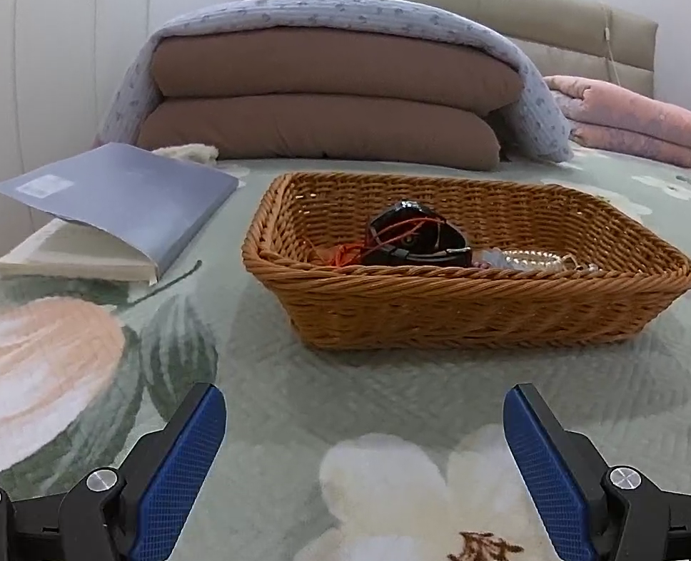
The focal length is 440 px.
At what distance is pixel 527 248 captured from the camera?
0.370 meters

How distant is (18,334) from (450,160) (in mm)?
655

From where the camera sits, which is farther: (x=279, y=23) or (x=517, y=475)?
(x=279, y=23)

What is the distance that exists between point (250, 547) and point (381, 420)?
0.090 metres

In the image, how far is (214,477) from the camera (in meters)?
0.170

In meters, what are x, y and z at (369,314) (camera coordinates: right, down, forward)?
(0.012, 0.018, 0.224)

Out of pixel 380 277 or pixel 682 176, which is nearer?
pixel 380 277

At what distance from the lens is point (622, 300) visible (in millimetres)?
220

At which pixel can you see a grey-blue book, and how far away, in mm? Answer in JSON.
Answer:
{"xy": [120, 189], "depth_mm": 375}

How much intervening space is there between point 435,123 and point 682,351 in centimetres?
54.1

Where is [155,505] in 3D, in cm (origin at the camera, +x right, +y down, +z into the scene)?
(-3.7, 4.3, 7.1)

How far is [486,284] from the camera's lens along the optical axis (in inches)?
7.98

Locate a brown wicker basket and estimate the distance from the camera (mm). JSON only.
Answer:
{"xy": [470, 311], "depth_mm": 227}

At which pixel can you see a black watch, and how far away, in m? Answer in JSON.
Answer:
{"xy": [412, 236], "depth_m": 0.283}

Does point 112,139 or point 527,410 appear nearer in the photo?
point 527,410

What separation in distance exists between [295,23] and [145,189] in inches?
15.87

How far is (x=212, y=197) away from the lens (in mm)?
455

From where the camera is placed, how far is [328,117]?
66.4 cm

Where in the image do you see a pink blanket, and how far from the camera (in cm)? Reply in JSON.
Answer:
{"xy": [641, 122], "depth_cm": 111.2}

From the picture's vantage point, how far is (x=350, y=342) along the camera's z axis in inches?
9.61

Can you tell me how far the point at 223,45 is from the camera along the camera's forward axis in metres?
0.610

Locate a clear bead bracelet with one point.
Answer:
[534,260]
